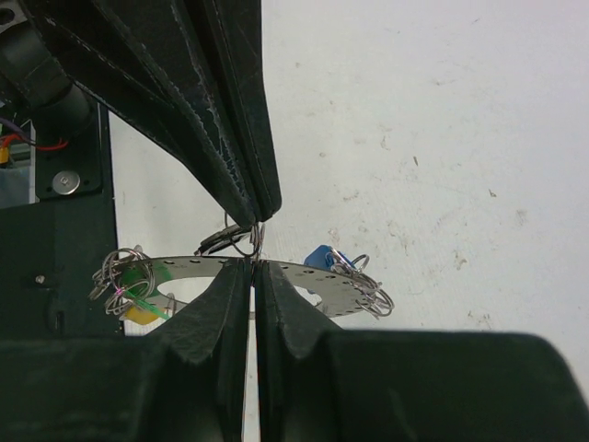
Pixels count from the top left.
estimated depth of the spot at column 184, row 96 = 3.5 in
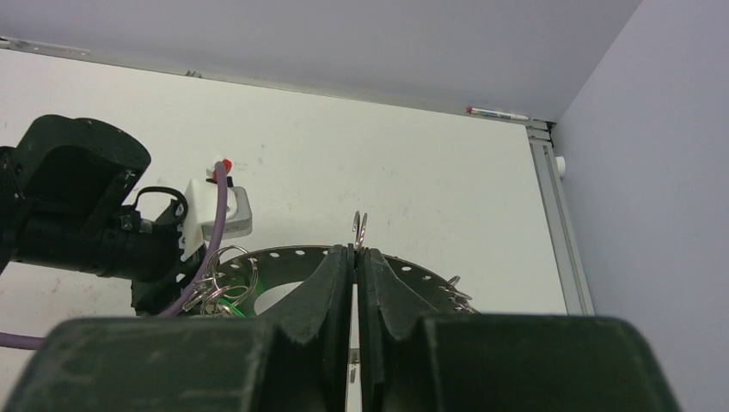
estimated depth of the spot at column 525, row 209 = 24.3 in
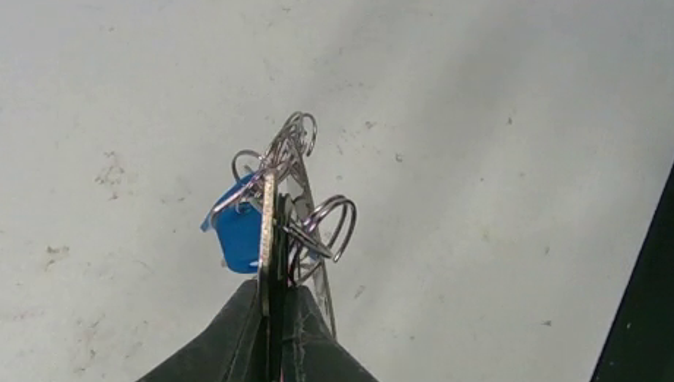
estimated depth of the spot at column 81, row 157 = 17.7 in
